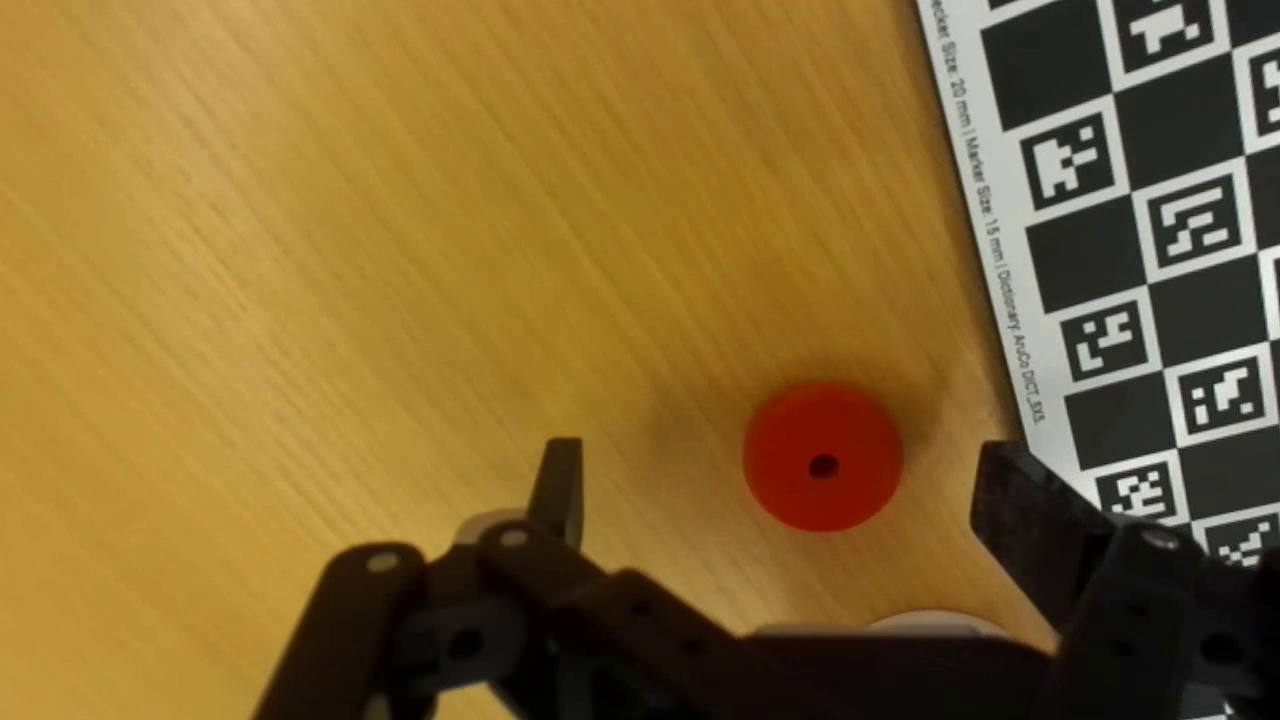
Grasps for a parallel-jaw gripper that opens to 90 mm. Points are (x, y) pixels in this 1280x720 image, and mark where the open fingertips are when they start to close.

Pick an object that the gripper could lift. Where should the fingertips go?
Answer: [[705, 485], [946, 418]]

